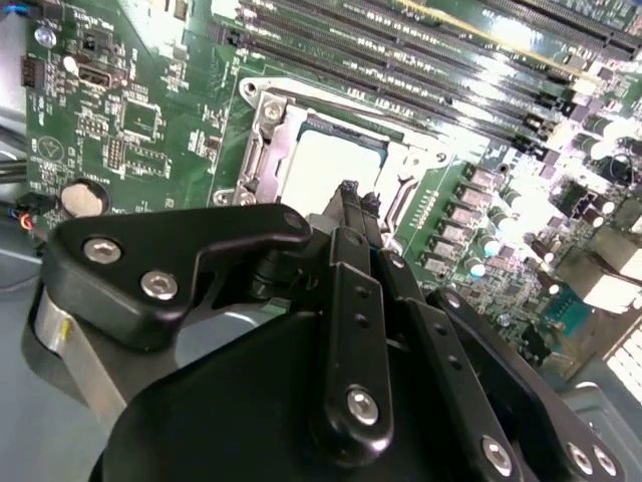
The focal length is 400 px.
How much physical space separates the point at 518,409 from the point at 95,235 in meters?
0.098

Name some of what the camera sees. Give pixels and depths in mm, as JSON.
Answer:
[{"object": "cpu", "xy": [323, 169], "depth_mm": 185}]

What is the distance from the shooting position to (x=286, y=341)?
0.256ft

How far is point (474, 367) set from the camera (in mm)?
102

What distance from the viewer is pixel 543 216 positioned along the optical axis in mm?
205

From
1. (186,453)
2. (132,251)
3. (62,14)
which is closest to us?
(186,453)

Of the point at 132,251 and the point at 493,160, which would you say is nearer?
the point at 132,251

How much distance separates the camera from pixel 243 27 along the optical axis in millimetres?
162

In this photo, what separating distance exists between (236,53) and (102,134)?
0.075 meters

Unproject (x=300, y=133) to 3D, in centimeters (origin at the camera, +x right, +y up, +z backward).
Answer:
(-0.9, 4.8, -18.0)

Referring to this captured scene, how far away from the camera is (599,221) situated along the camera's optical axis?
0.634 ft

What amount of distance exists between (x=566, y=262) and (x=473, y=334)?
0.473 feet

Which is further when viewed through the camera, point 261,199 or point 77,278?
point 261,199

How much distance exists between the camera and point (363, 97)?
0.176 meters

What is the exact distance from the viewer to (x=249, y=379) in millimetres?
67

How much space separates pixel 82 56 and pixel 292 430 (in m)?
0.175

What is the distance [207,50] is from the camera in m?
0.169

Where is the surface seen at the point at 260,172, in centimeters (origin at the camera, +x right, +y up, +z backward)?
(-2.8, 3.1, -18.8)
